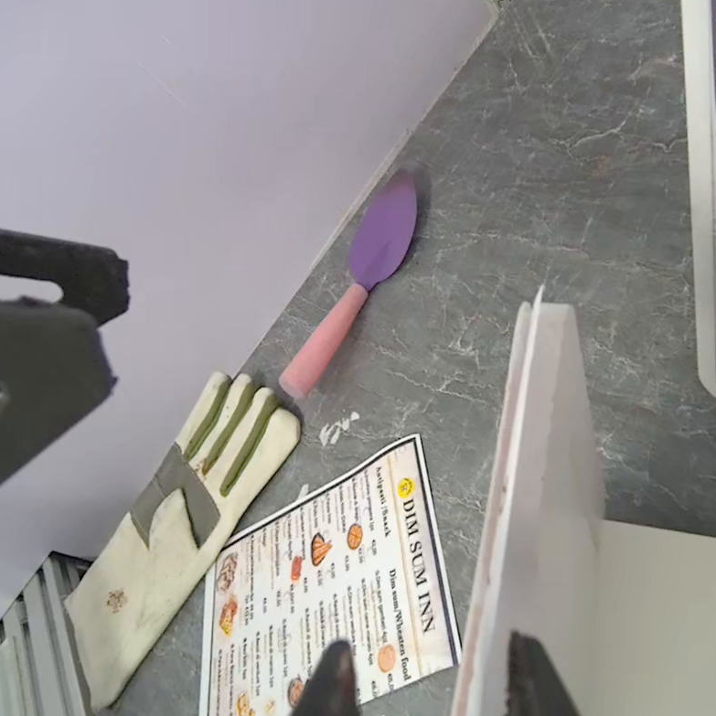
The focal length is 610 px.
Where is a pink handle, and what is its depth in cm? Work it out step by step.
Location: (315, 354)
Endpoints: (288, 393), (366, 289)
Apparent size = √((366 − 288)² + (393 − 289)²) = 130 px
Actual size ≈ 10.4 cm
Distance from the camera = focal length × actual size ÷ apparent size = 610 × 10.4 ÷ 130 = 48.8 cm
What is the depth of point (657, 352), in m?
0.357
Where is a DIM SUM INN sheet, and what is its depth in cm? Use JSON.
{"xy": [334, 571], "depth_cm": 41.2}
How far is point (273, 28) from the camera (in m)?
0.537
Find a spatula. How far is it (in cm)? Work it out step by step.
Location: (389, 220)
Endpoints: (302, 396), (413, 177)
Apparent size = √((413 − 302)² + (396 − 177)²) = 246 px
Actual size ≈ 20.7 cm
Distance from the camera = focal length × actual size ÷ apparent size = 610 × 20.7 ÷ 246 = 51.3 cm
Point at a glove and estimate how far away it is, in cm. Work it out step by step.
Location: (230, 449)
Endpoints: (79, 657), (268, 389)
Apparent size = √((268 − 79)² + (657 − 389)²) = 328 px
Actual size ≈ 25.7 cm
Distance from the camera = focal length × actual size ÷ apparent size = 610 × 25.7 ÷ 328 = 47.8 cm
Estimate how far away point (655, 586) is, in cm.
29.8
